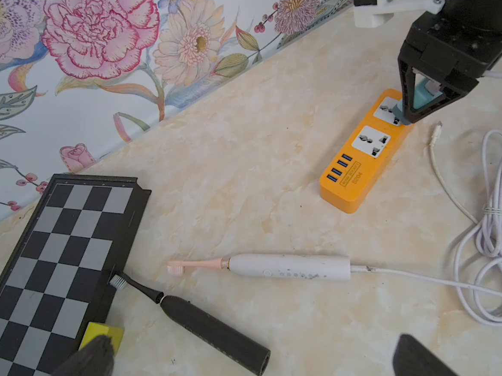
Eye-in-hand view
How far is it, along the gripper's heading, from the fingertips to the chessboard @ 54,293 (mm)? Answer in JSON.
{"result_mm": 199}

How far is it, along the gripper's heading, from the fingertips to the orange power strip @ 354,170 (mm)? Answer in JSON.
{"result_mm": 242}

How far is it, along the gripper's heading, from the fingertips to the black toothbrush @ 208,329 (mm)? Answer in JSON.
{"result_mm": 146}

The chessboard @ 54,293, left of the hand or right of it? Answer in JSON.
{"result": "left"}

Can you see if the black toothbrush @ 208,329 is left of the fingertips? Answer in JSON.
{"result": true}

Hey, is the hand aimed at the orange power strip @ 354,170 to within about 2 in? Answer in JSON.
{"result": false}

